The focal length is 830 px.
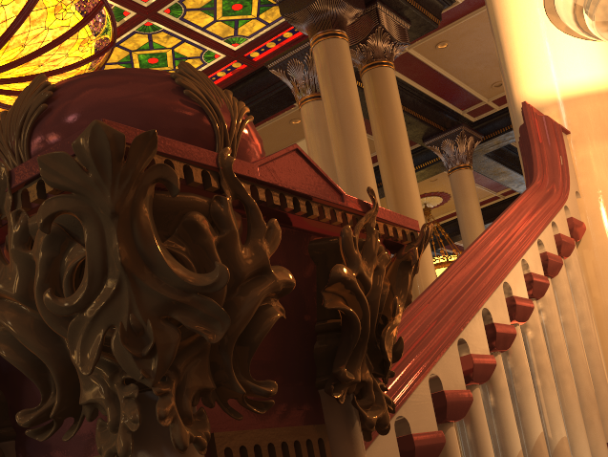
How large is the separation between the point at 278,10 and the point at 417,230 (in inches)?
336

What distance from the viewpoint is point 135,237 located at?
687 millimetres

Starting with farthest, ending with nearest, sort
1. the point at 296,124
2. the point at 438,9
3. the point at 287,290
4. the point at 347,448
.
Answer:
the point at 296,124 → the point at 438,9 → the point at 347,448 → the point at 287,290

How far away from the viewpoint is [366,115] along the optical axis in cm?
1120

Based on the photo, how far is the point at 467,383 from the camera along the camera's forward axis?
1.48m

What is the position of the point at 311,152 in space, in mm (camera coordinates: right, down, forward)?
(82, -787, 9224)

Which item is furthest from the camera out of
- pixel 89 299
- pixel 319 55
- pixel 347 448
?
pixel 319 55

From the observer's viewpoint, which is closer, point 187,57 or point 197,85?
point 197,85

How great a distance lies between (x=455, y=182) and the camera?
1198 cm

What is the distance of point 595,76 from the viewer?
7.95 ft

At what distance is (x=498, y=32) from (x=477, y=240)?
1082 millimetres

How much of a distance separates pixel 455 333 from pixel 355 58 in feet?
25.8

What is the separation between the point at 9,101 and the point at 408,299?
29.0ft

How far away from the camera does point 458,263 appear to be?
166 centimetres

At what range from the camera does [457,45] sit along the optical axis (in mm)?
10529

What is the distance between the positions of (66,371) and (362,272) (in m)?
0.32

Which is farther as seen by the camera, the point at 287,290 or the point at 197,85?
the point at 197,85

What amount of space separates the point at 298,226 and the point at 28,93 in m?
0.30

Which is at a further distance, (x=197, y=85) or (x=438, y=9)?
(x=438, y=9)

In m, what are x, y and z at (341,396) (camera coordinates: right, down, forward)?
(0.04, 0.17, 0.86)

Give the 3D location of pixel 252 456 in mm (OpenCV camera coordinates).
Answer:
(-49, 220, 795)

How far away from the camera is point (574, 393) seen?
6.19ft

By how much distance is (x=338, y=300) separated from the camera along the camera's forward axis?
0.87 m
